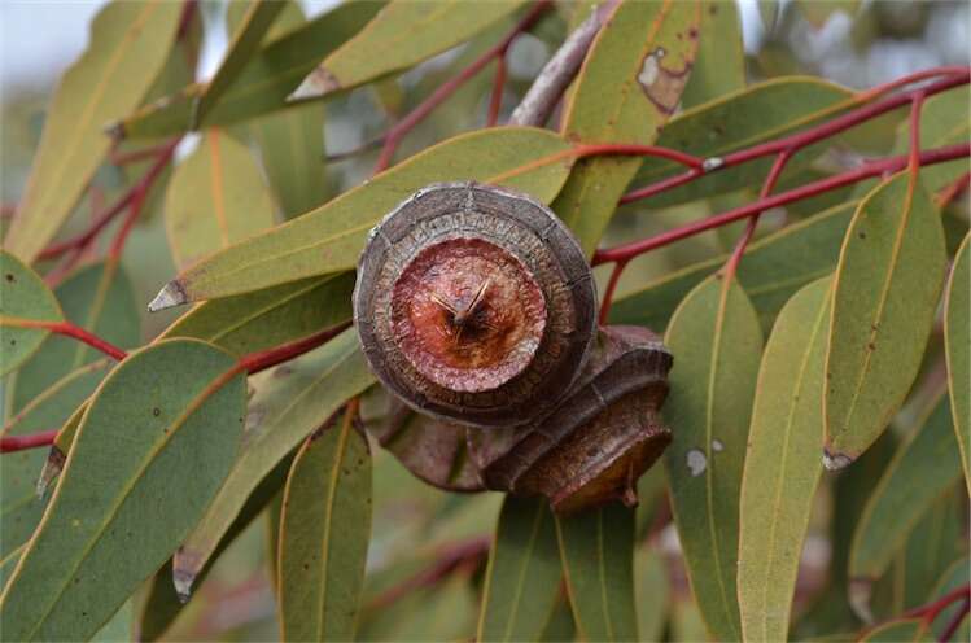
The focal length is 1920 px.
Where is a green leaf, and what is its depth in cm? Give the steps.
Pixel: (366, 209)
Edges: (156, 302), (560, 139)
Size in pixels = sqrt((560 - 156)^2 + (302 - 139)^2) = 436 px
Physical size ≈ 8.6 cm
Distance from the camera = focal length * physical size / size in pixels = 1920 * 8.6 / 436 = 37.9 cm
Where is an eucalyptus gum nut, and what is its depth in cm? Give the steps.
Pixel: (476, 305)
Edges: (396, 209), (556, 406)
Size in pixels = sqrt((556 - 396)^2 + (406 - 209)^2) = 254 px
Physical size ≈ 4.6 cm
Distance from the camera = focal length * physical size / size in pixels = 1920 * 4.6 / 254 = 34.8 cm
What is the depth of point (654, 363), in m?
0.370
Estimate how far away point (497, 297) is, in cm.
33.9
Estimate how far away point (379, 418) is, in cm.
39.9
